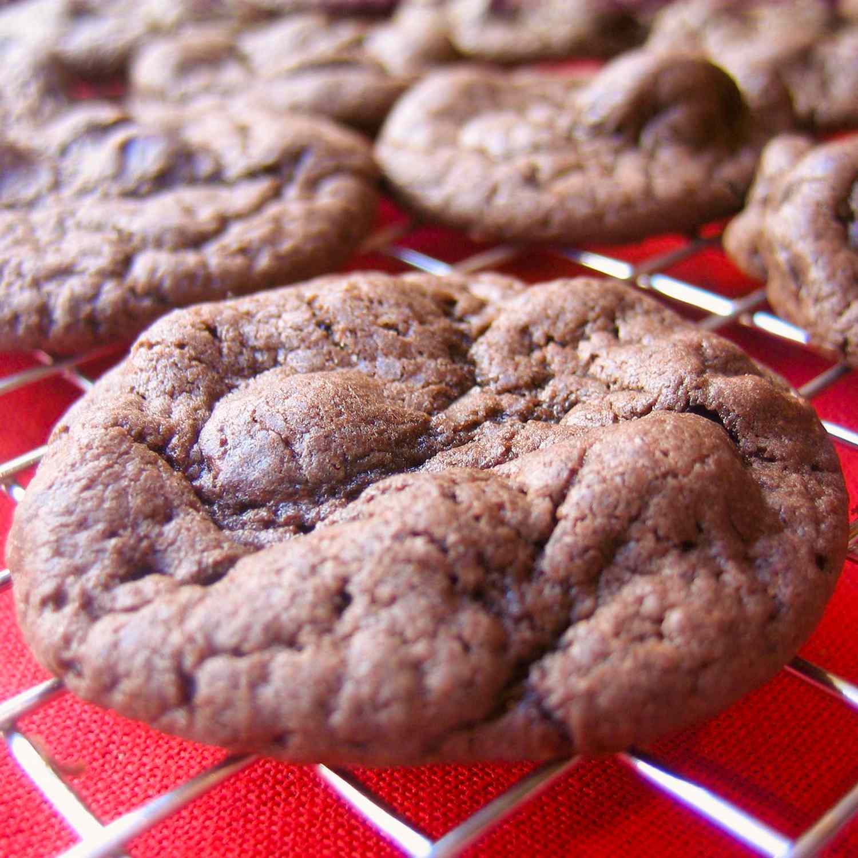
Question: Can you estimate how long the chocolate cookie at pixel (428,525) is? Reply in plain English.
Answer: From one end to the other, the chocolate cookie at pixel (428,525) is roughly 6.8 cm.

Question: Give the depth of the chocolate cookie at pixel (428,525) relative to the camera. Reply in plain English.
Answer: From the viewpoint of this photo, the chocolate cookie at pixel (428,525) is 11.4 cm away.

